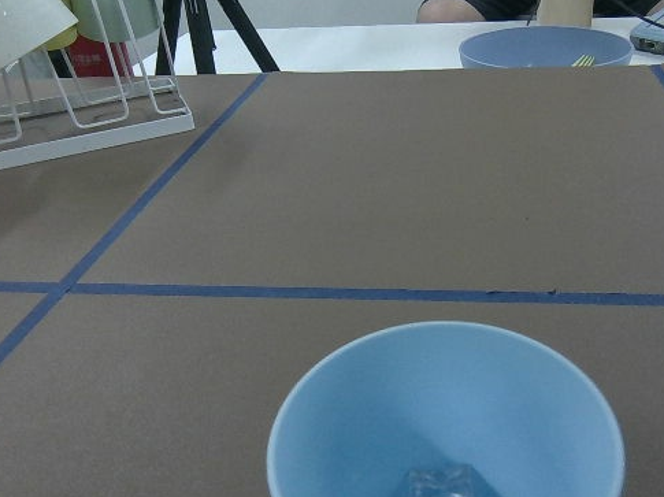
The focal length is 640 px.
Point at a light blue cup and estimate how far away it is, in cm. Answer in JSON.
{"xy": [420, 394], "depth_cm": 18.4}
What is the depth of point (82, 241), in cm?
39.6
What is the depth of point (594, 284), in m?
0.329
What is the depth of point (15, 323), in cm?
32.9
